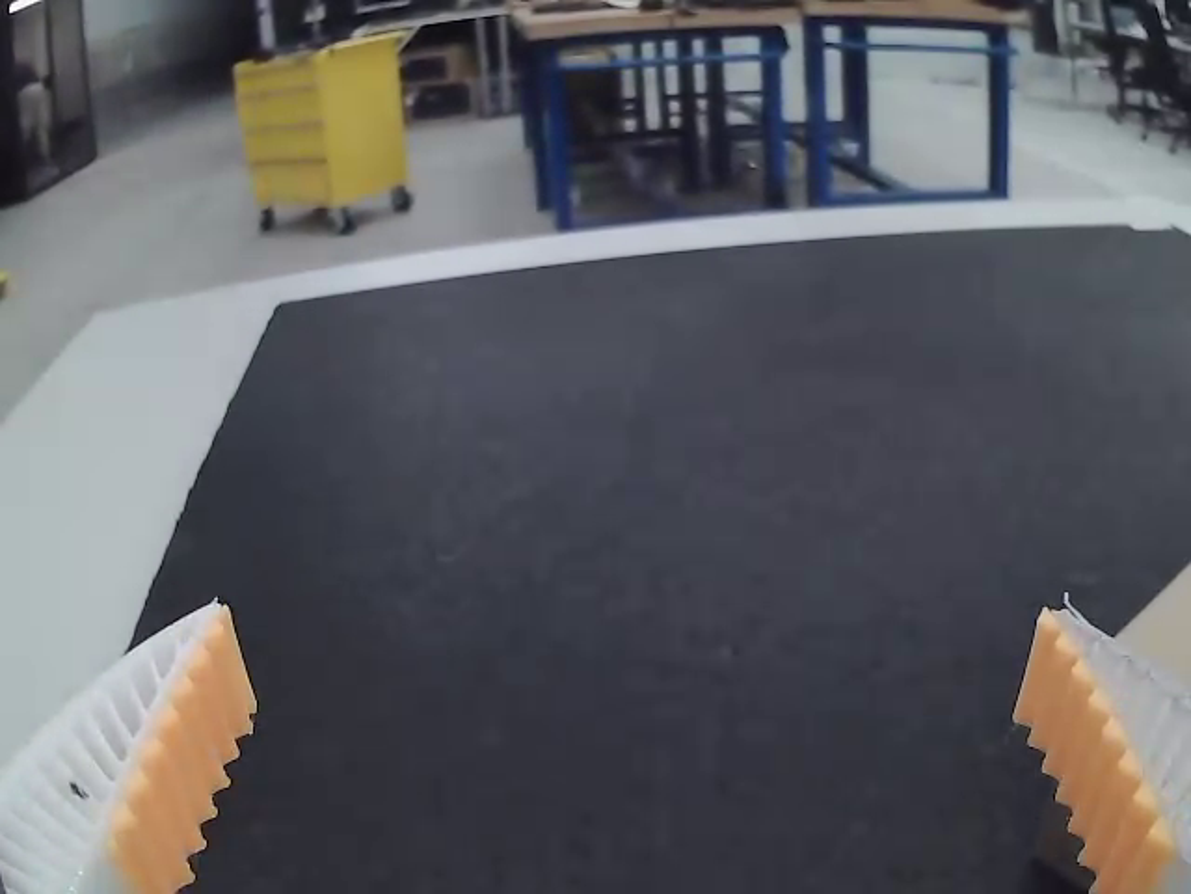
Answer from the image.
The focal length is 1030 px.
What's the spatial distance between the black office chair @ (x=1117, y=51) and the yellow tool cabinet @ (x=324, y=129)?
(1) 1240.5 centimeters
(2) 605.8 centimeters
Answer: 2
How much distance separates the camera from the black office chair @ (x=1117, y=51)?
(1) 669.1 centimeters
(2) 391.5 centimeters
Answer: 1
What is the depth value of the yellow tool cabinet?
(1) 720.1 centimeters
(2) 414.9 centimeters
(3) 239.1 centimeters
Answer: 2
